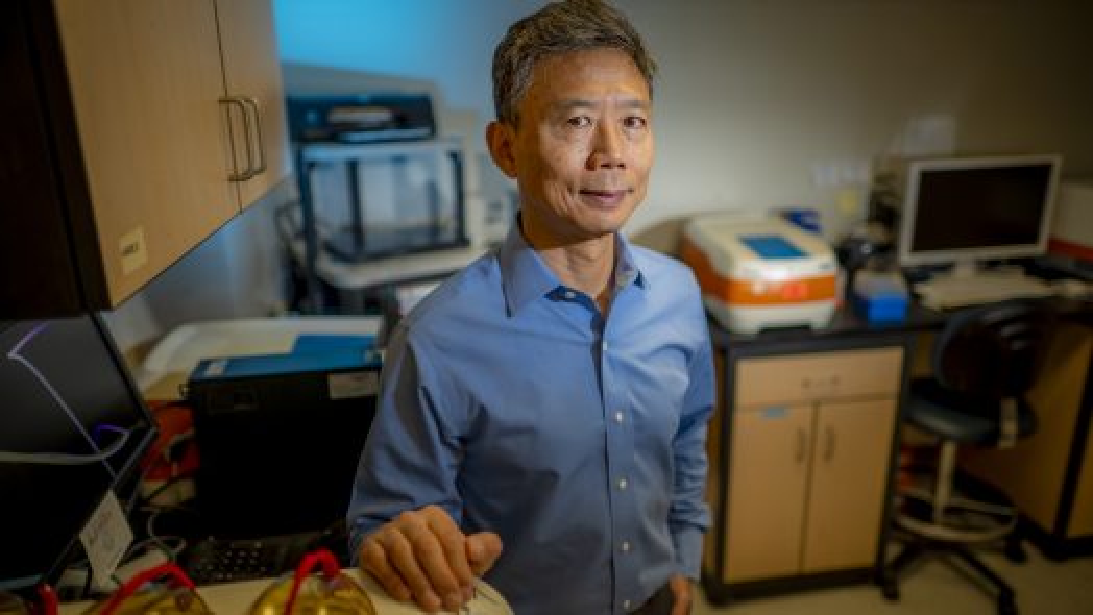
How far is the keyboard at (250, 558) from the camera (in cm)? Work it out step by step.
Opposite edges: (184, 556), (311, 548)
Actual size: about 21.1 cm
Apparent size = sqrt((311 - 184)^2 + (556 - 548)^2) = 127 px
Focal length: about 760 px
Depth = focal length * actual size / apparent size = 760 * 21.1 / 127 = 126.3 cm
